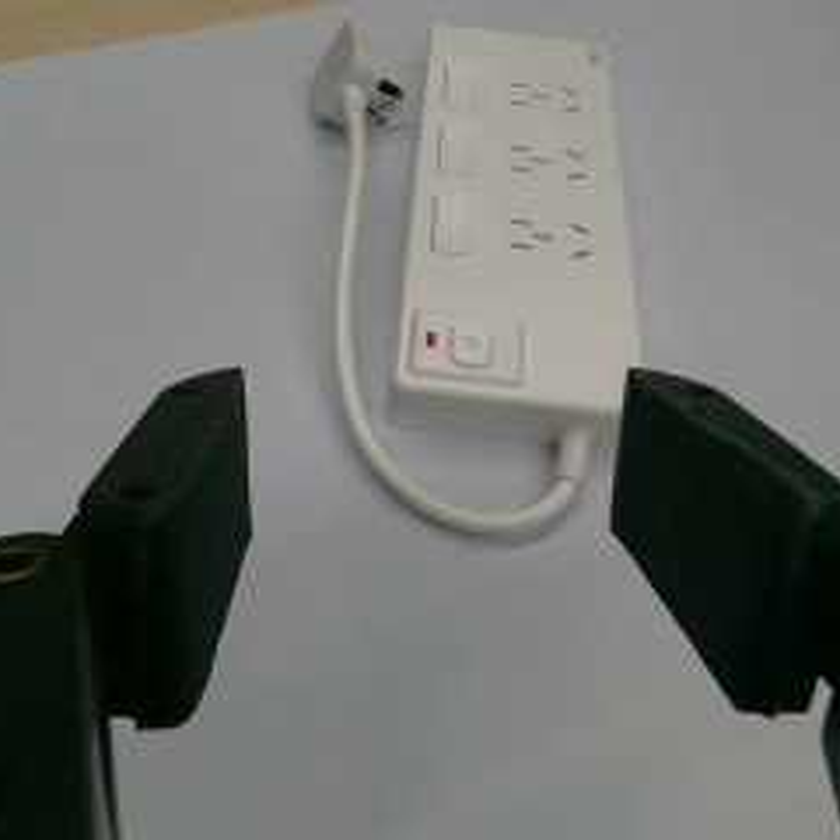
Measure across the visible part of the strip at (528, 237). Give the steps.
True size ≈ 8.3 cm
Opposite edges: (411, 225), (627, 248)
Size in the image = sqrt((627 - 411)^2 + (248 - 225)^2) = 217 px
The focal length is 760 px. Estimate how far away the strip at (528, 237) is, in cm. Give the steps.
Distance = focal length * true size / size in the image = 760 * 8.3 / 217 = 29.1 cm
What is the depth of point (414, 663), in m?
0.226
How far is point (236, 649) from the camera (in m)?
0.225
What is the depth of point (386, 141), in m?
0.350
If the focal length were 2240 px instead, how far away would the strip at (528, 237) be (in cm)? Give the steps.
Distance = focal length * true size / size in the image = 2240 * 8.3 / 217 = 85.7 cm
